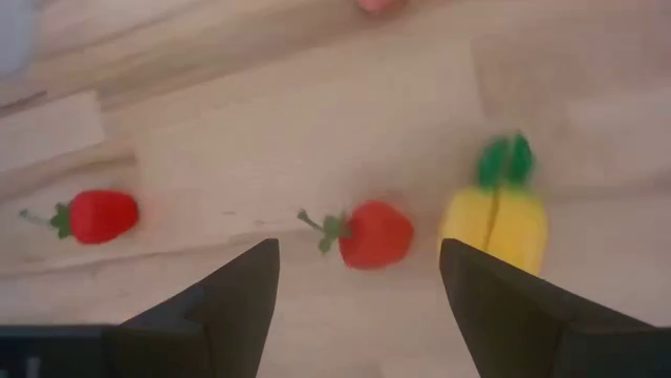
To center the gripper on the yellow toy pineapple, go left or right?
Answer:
right
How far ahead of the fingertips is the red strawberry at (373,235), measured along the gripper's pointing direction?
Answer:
0.066 metres
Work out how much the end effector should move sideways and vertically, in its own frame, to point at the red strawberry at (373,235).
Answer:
right: 0.012 metres, down: 0.031 metres
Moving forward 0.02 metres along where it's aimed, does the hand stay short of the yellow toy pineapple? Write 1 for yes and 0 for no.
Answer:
1
